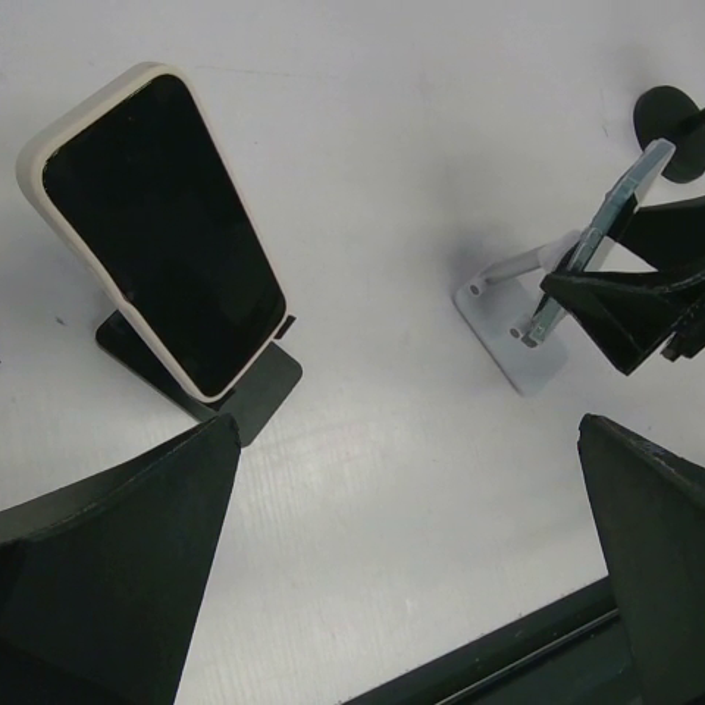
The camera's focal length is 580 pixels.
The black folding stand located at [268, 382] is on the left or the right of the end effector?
Left.
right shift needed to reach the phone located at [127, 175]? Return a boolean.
False
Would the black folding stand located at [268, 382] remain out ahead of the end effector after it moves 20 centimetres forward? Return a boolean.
False
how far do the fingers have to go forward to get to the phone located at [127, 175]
10.5 centimetres.
